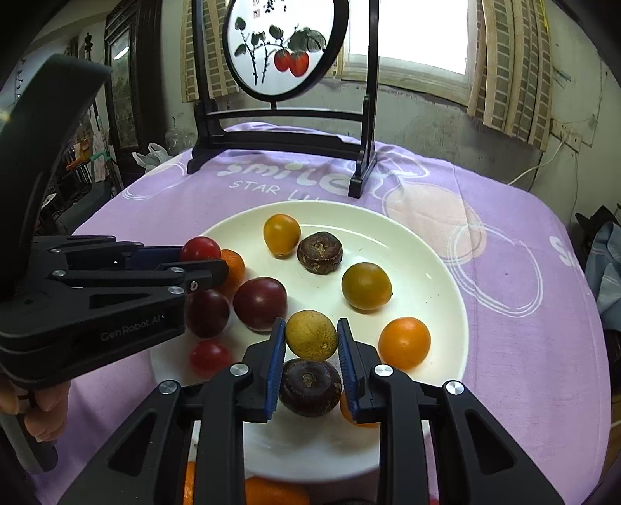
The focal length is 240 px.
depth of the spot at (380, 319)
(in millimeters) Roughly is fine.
Roughly 193 mm

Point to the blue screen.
This image doesn't seem to have a blue screen in it.

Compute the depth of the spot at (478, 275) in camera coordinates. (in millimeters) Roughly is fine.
Roughly 221 mm

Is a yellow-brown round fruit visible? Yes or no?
Yes

